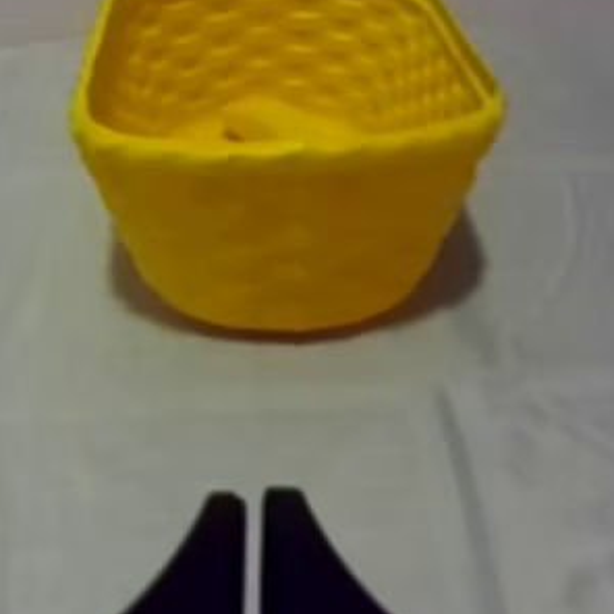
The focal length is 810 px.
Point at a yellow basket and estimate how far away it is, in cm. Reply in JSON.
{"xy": [287, 106], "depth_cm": 48.7}
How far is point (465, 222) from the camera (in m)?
0.43
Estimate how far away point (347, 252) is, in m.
0.33
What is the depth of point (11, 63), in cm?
56.0
